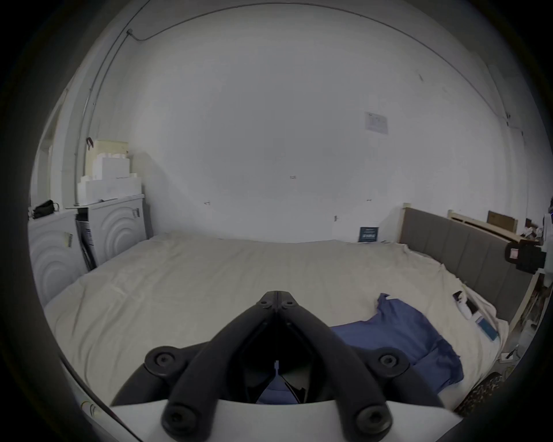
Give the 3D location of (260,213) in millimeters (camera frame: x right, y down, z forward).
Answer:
(-121, -59, 1180)

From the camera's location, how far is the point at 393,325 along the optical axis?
361 mm

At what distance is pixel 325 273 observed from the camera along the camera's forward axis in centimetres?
71.9

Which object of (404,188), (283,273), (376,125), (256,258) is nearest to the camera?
(283,273)

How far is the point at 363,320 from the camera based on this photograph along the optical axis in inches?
16.53

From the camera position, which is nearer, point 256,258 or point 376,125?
point 256,258

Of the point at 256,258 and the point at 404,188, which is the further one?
the point at 404,188

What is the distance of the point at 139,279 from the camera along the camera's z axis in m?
0.53

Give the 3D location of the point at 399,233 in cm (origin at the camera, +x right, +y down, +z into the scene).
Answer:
(100.5, 9.6, 108.9)

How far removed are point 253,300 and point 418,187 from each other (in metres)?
1.55

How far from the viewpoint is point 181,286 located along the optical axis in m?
0.56

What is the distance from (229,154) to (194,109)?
0.53 m

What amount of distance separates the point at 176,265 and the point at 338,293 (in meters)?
0.76

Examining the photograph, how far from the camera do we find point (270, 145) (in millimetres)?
1070

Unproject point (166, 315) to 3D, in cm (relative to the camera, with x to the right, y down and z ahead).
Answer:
(-35.8, 30.6, 39.3)

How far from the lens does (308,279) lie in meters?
0.67

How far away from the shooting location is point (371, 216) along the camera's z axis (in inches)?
45.42

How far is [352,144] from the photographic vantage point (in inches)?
40.91

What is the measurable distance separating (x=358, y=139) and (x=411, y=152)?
1.821ft

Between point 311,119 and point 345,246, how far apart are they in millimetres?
941

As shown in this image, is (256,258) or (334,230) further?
(334,230)

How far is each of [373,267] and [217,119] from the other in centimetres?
142.7

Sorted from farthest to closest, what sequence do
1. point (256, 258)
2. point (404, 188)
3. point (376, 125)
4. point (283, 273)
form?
point (404, 188), point (376, 125), point (256, 258), point (283, 273)
